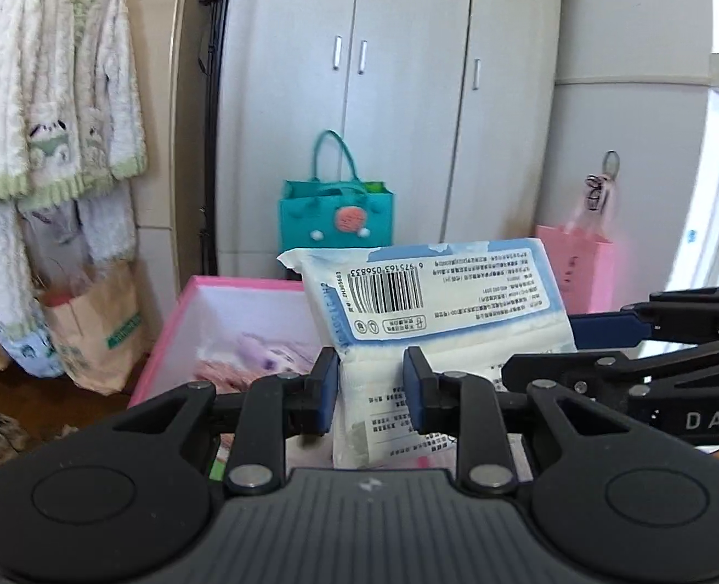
Q1. Pixel (247,333) and pixel (488,576): which is further from the camera?
a) pixel (247,333)
b) pixel (488,576)
A1. a)

Q2. Tell me whether pixel (453,30) is closer to the camera than the pink box at (234,302).
a) Yes
b) No
A2. b)

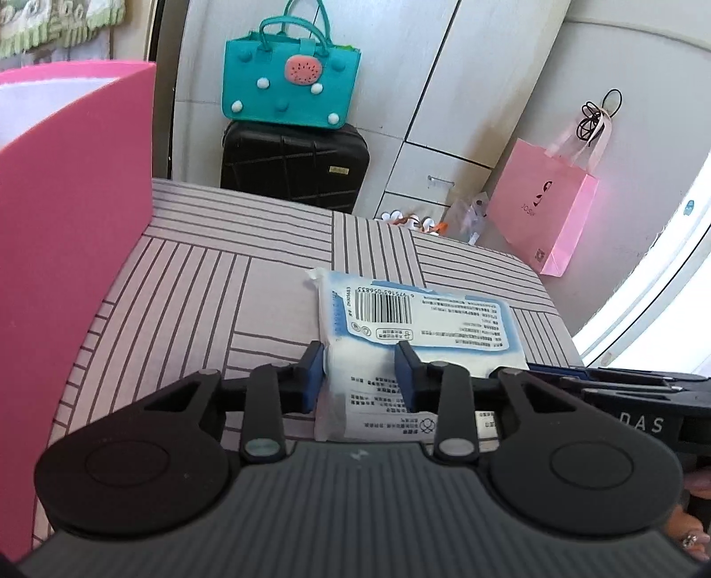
Q3. The pack at (413,320) and pixel (76,327): which is further from the camera?
a) the pack at (413,320)
b) pixel (76,327)
A3. a)

Q4. Tell me whether the pink paper bag at (541,213) is closer to the camera than pixel (181,422).
a) Yes
b) No
A4. b)

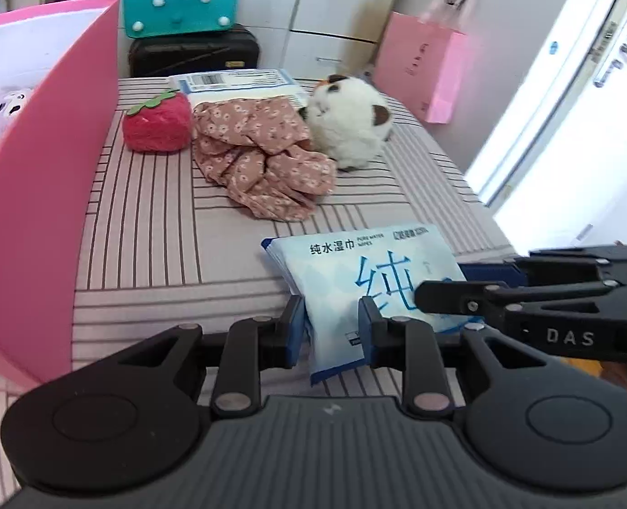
Q5. The open pink box at (43,173) and the strawberry plush at (158,125): which is further from the camera?
a) the strawberry plush
b) the open pink box
A5. a)

Q6. Tell me whether the black case at (195,53) is closer to the camera than the white plush animal at (351,121).
a) No
b) Yes
A6. a)

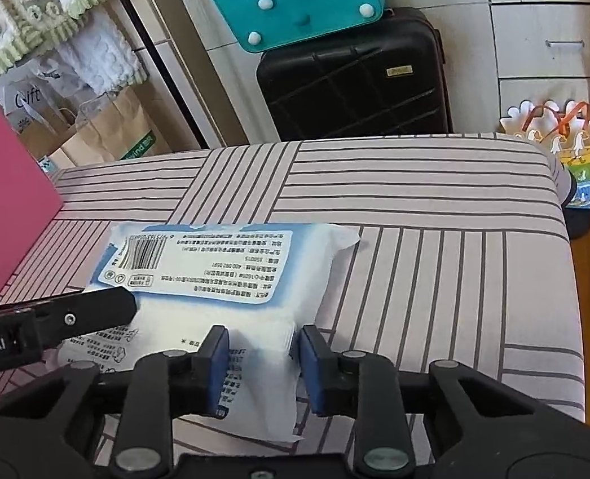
Q7. The black suitcase at (356,78) and the striped bed at (435,259): which is further from the camera?
a) the striped bed
b) the black suitcase
A7. b)

Q8. Tell me whether pixel (362,98) is closer to the camera than pixel (96,20).
a) Yes
b) No
A8. a)

